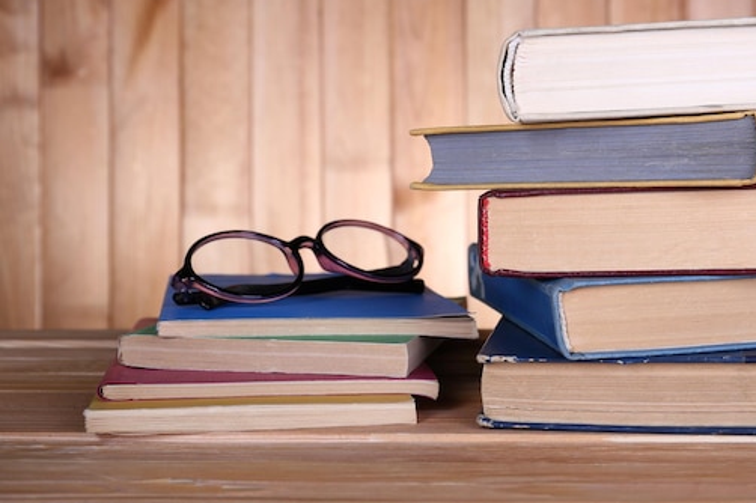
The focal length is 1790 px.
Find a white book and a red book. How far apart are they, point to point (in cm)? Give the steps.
White book: pixel (673, 68), depth ≈ 75.2 cm
Red book: pixel (252, 384), depth ≈ 75.8 cm
Offset in the image plane ≈ 22.3 cm
Depth offset = 75.8 - 75.2 = 0.6 cm
Distance = sqrt(offset in the image plane^2 + depth offset^2) = sqrt(22.3^2 + 0.6^2) = 22.3 cm
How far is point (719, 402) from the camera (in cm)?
75.3
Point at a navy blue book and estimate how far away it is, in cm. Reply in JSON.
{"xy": [682, 310], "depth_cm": 76.3}
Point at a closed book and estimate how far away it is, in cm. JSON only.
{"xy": [628, 151], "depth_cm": 76.0}
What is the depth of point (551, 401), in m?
0.757
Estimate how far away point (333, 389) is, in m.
0.764
